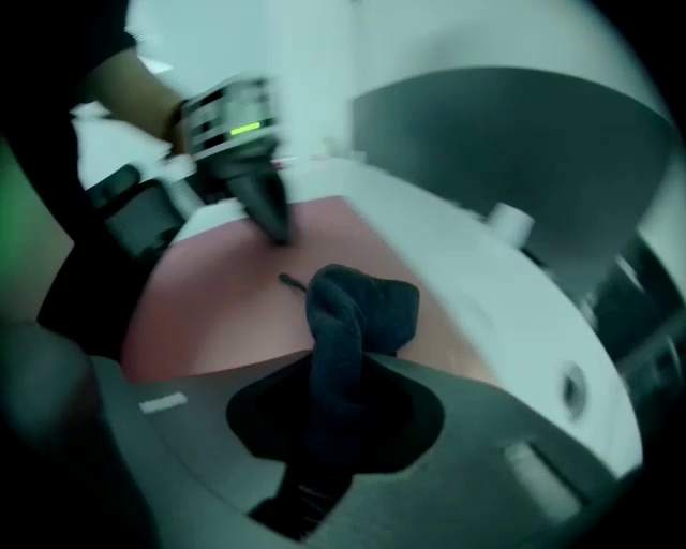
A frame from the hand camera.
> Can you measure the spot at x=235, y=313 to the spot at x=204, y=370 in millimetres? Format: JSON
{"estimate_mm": 65}
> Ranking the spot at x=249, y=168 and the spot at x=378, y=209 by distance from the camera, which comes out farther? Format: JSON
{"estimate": "spot at x=378, y=209"}
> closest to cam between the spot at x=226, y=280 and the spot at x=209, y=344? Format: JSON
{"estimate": "spot at x=209, y=344"}
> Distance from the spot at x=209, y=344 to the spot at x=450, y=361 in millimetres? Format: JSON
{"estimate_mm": 213}
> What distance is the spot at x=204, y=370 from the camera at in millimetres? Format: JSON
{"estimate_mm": 112}
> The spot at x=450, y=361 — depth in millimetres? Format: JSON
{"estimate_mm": 101}
